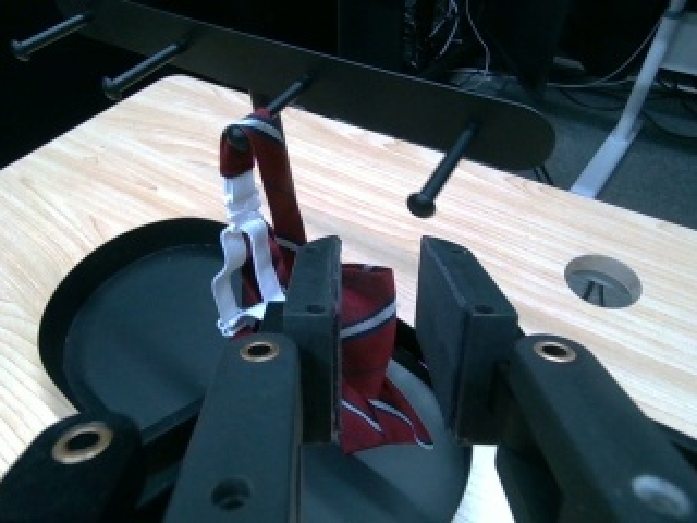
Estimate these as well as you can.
Operator: At what distance from the camera does the spot at <656, 388> appear in cm? Tell me briefly.
Robot: Looks like 27.8 cm.
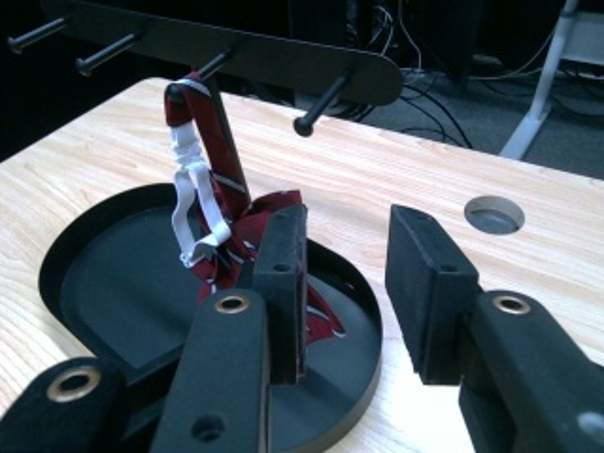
Operator: At what distance from the camera does the spot at <55, 163> appear in cm? Tell me briefly.
Robot: Looks like 50.7 cm.
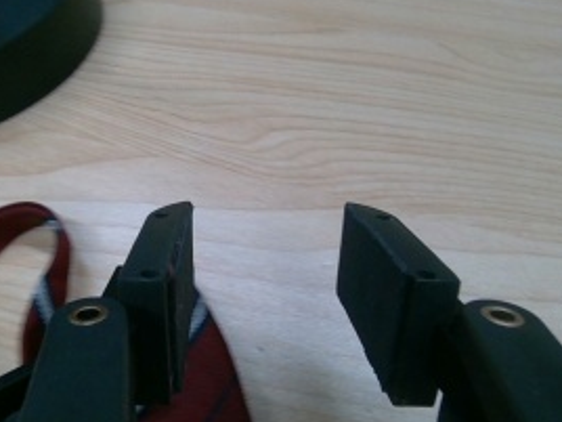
Operator: At what distance from the camera does the red cloth located at <206, 393> appear in cm? Tell me briefly.
Robot: Looks like 12.2 cm.
